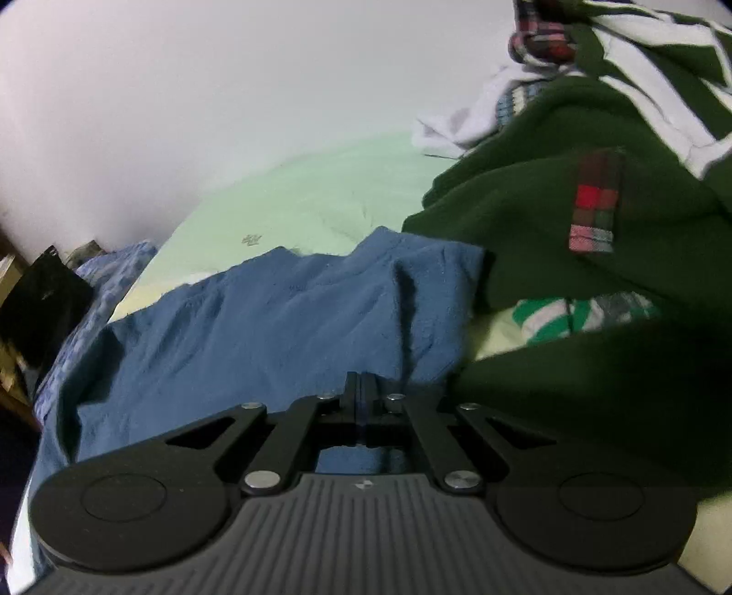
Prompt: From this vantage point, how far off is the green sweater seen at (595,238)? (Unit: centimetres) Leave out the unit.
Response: 14.6

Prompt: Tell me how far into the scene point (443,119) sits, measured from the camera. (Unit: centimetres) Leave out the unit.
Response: 33.3

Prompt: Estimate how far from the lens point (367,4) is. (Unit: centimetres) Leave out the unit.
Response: 28.2

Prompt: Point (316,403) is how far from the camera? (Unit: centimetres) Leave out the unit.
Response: 9.4

